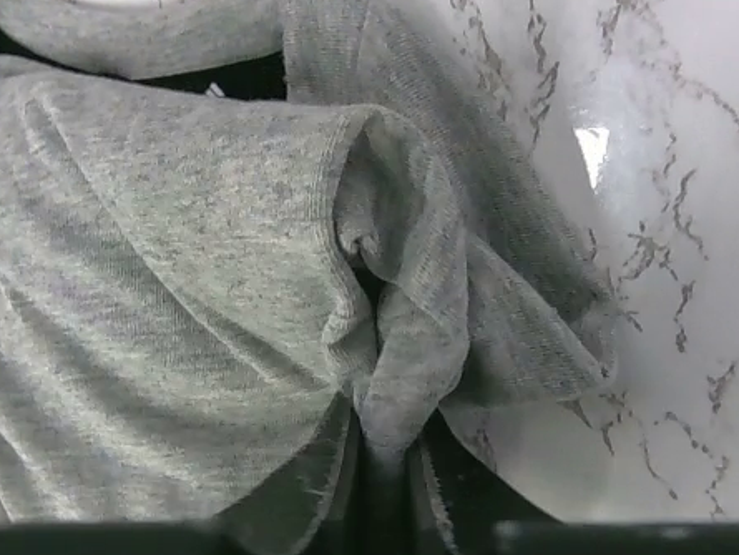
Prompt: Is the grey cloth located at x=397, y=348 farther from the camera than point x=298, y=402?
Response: no

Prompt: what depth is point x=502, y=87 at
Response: around 11.8 centimetres

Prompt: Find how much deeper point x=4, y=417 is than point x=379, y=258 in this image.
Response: around 6.9 centimetres

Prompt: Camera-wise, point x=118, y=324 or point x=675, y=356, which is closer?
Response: point x=675, y=356

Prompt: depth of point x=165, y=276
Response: around 15.1 centimetres

